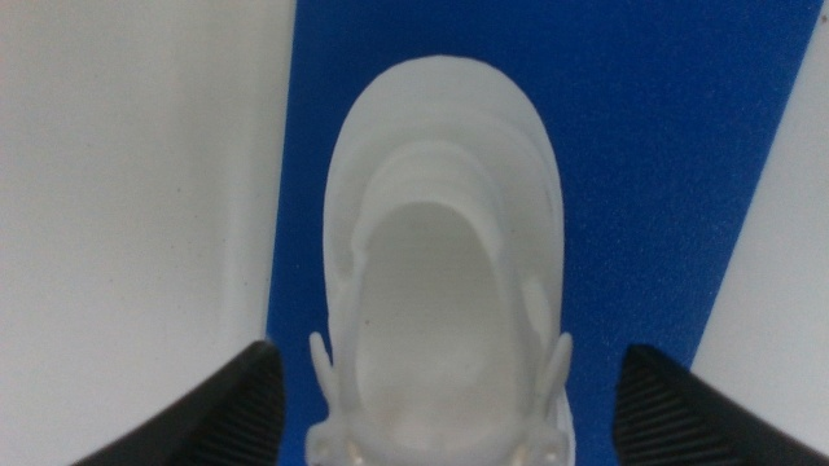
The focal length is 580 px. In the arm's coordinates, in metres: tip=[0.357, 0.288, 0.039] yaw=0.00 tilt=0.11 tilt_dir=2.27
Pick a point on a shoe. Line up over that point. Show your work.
Shoe: at (441, 259)
Where the gripper would land: (444, 354)
Gap right in the image ≈ -0.001 m
Gap up in the image ≈ 0.023 m
Image right, in the arm's axes = (cos(yaw), sin(yaw)) = (cos(0.00), sin(0.00)) = (1.000, 0.000)
Image up, in the arm's axes = (-sin(yaw), cos(yaw)) = (0.000, 1.000)
Move = gap right * image right + gap up * image up = -0.001 * (1.000, 0.000) + 0.023 * (0.000, 1.000) = (-0.001, 0.023) m
Goal = tip + move = (0.357, 0.288) + (-0.001, 0.023) = (0.356, 0.311) m
Distance to move = sqrt((-0.001)^2 + 0.023^2) = 0.023 m
Lined up already (within 0.02 m)? 0.023 >= 0.02, so no
